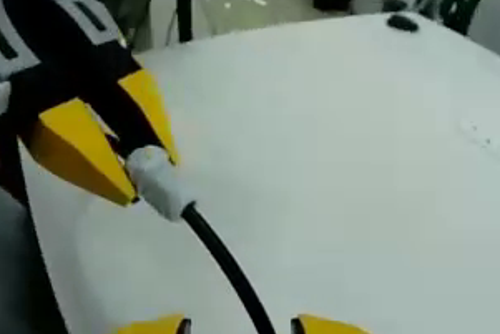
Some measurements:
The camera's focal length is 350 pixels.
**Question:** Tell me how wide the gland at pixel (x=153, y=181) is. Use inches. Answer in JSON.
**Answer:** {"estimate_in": 0.7}

